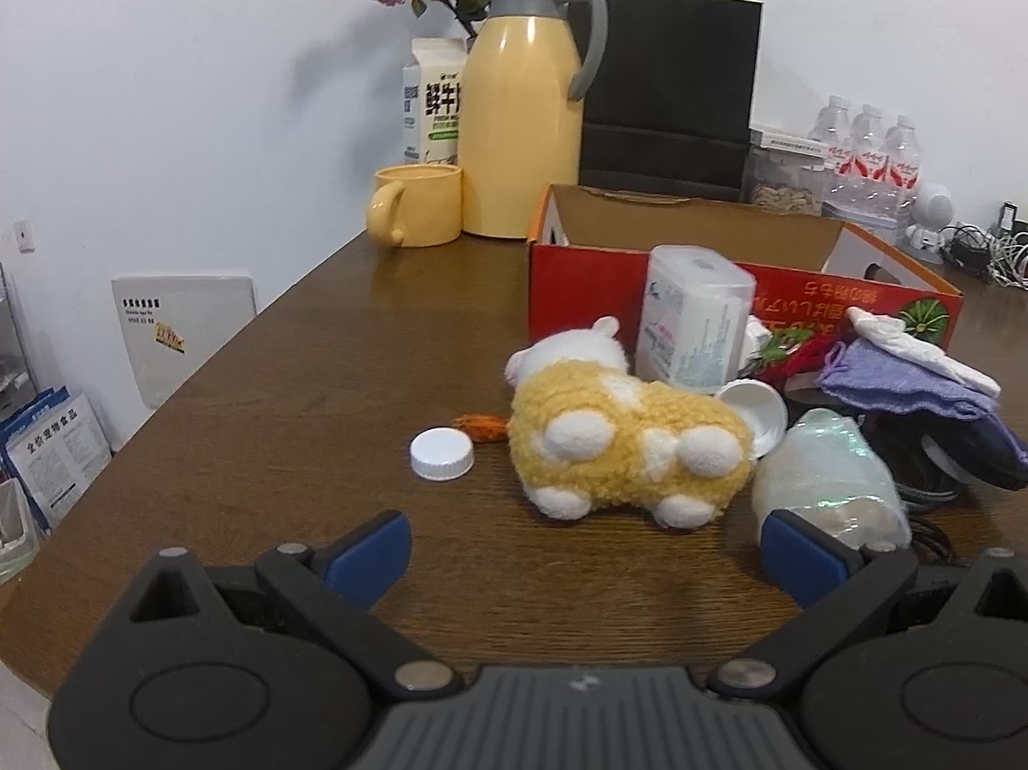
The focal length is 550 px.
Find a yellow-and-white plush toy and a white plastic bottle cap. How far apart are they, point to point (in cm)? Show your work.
Yellow-and-white plush toy: pixel (627, 439), depth ≈ 20.8 cm
White plastic bottle cap: pixel (442, 452), depth ≈ 24.7 cm
Difference across the image ≈ 8.3 cm
Depth difference = 24.7 - 20.8 = 3.9 cm
Straight-line distance = √(difference across the image² + depth difference²) = √(8.3² + 3.9²) = 9.2 cm
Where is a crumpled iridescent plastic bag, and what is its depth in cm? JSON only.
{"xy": [826, 470], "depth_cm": 18.6}
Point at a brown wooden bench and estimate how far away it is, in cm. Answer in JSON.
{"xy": [295, 403], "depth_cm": 28.5}
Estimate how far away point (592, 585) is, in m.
0.20
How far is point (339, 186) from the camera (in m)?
0.80
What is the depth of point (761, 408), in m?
0.27
